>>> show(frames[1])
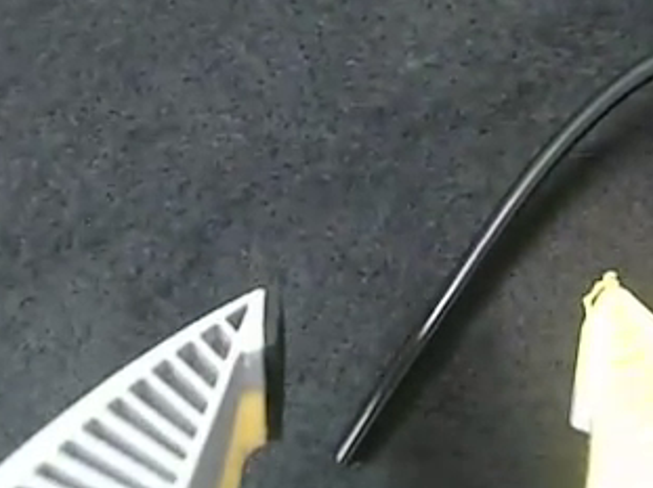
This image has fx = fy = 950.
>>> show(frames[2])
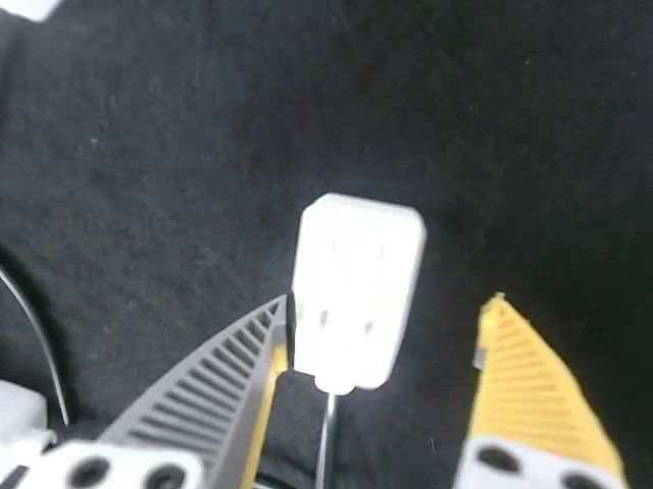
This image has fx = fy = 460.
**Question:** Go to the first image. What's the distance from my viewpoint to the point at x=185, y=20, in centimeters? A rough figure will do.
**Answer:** 16 centimetres

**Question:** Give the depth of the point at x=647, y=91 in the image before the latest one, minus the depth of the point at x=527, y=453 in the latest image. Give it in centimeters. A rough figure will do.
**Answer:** 7 centimetres

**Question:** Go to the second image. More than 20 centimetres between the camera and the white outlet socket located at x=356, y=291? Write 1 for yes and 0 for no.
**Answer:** 0

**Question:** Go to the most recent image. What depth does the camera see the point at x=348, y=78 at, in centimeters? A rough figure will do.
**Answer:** 13 centimetres

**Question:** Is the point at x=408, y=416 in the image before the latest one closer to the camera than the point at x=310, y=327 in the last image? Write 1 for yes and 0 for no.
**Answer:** 0

